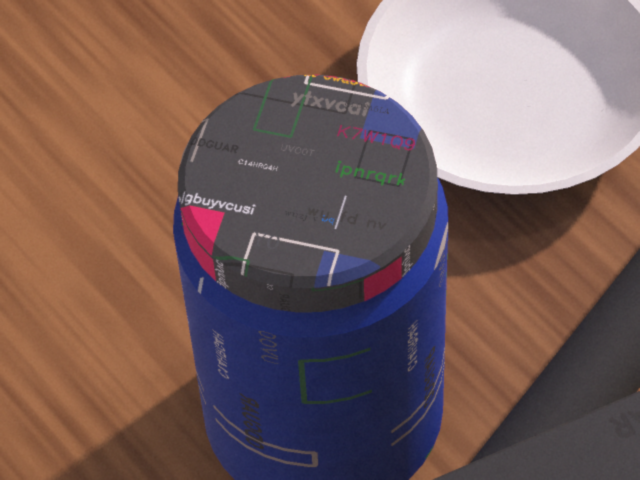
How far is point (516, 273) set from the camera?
2.106ft

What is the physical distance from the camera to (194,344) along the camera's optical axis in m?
0.559

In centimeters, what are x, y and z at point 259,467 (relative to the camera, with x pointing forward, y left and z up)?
(58.0, 1.6, -6.2)

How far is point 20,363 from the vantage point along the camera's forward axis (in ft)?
2.069

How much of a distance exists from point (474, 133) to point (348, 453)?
0.140 m

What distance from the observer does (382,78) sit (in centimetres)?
66.9

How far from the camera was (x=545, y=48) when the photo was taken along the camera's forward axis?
0.684 metres

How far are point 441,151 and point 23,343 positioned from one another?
0.463 feet

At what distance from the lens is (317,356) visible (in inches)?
20.55

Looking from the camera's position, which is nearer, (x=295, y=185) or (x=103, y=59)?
(x=295, y=185)

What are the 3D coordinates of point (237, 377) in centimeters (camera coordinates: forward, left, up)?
(54.3, 2.1, -3.5)

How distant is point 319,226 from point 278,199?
0.013 meters

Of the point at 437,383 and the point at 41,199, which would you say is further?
the point at 41,199

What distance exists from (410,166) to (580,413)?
0.109 meters

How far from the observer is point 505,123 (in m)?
0.668

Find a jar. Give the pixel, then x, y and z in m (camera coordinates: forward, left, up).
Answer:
(315, 281), at (0.501, 0.001, -0.010)

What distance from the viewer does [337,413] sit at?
0.547m

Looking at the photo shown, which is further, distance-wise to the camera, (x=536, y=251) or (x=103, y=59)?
(x=103, y=59)
